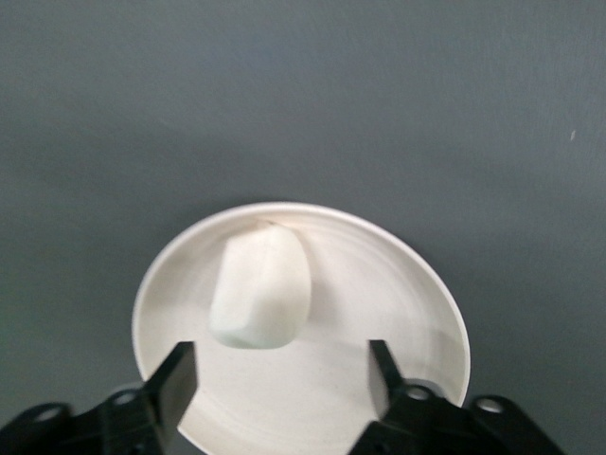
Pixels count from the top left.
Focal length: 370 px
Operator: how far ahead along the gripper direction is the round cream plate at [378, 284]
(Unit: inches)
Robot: roughly 2.1 inches
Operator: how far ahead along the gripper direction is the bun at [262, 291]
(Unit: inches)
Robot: roughly 0.9 inches
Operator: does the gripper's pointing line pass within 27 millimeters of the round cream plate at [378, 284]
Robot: no
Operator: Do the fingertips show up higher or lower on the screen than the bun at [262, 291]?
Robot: lower
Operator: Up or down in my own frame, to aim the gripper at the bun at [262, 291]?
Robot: up
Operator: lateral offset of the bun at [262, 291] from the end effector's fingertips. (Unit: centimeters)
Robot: 1.1 centimeters to the left
